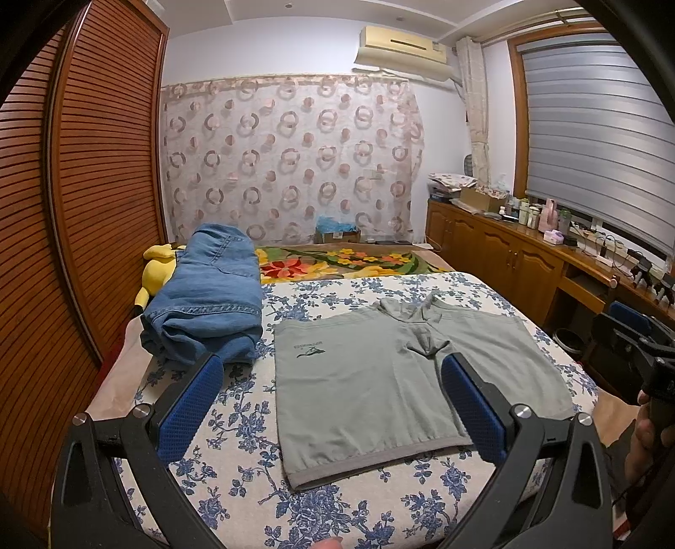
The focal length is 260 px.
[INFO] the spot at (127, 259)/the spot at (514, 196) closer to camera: the spot at (127, 259)
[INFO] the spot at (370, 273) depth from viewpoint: 4.1 feet
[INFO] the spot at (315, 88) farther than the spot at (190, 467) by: 5.0 feet
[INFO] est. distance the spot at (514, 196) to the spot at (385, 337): 6.6 feet
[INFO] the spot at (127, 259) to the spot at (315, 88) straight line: 6.2 feet
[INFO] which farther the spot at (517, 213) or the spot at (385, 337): the spot at (517, 213)
